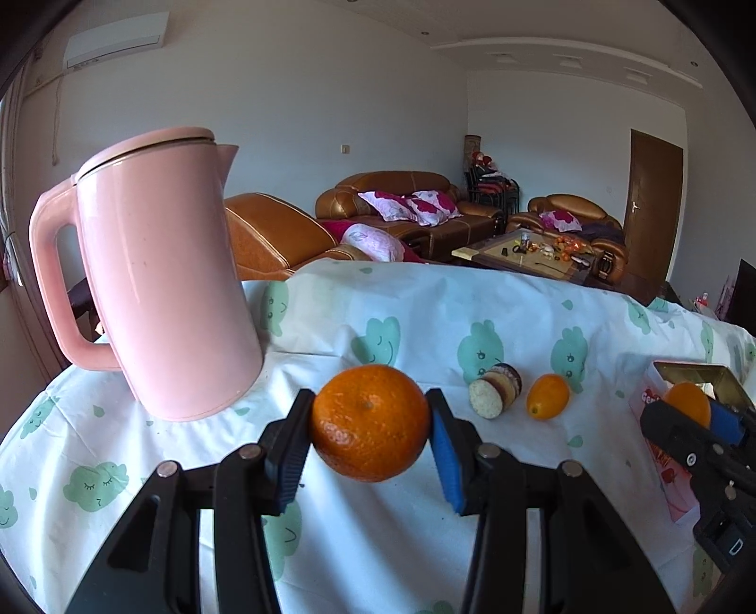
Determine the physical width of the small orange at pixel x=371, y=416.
around 1.7 inches
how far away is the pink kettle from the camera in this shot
around 4.9 inches
